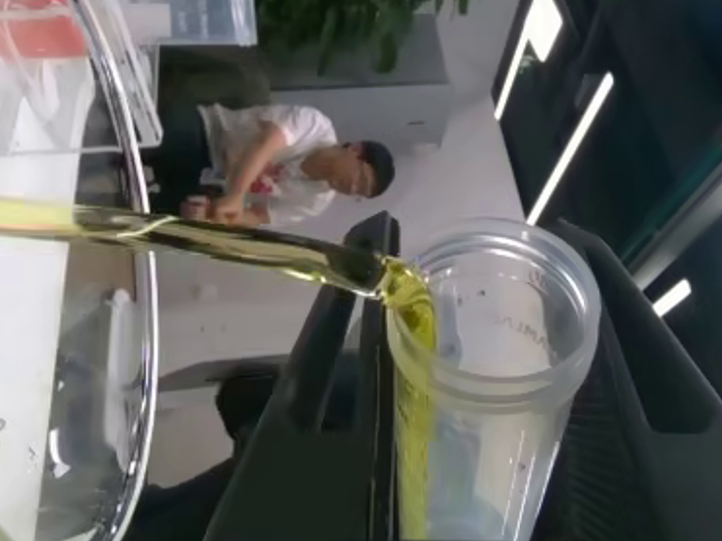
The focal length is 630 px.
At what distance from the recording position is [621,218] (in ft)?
15.24

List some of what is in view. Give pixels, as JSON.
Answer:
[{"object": "tube", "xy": [487, 380]}]

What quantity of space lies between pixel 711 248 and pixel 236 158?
3536 mm

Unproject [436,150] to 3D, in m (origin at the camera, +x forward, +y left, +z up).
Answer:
(4.025, -0.494, 0.766)

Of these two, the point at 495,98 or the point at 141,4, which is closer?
the point at 141,4

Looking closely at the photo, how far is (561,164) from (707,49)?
168.8cm

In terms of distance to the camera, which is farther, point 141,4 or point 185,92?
point 185,92

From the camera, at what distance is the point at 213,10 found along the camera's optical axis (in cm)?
26.3

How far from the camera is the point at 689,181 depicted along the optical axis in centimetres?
371.1

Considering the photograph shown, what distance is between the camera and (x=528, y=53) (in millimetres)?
4839

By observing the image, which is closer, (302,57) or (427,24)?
(302,57)

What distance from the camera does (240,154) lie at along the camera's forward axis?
2.17m

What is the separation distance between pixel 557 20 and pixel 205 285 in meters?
3.20

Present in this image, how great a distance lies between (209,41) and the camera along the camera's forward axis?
0.897ft

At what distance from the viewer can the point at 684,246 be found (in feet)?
13.99

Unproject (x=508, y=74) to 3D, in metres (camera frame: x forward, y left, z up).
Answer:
(4.500, -1.080, 1.420)

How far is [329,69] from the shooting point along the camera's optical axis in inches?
129.67

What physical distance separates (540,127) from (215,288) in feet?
10.16
